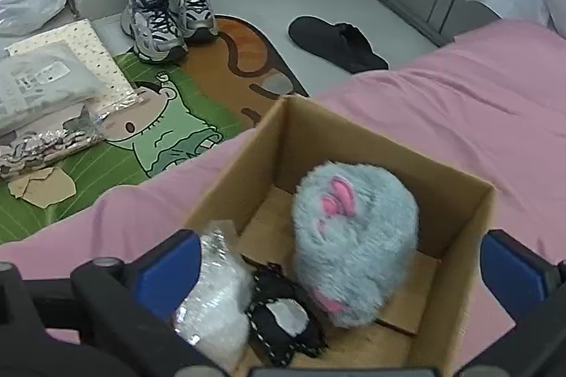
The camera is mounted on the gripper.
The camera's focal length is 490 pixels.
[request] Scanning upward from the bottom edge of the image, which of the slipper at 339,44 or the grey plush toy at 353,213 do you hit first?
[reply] The grey plush toy.
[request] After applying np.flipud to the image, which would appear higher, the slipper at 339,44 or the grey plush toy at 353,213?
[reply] The grey plush toy.
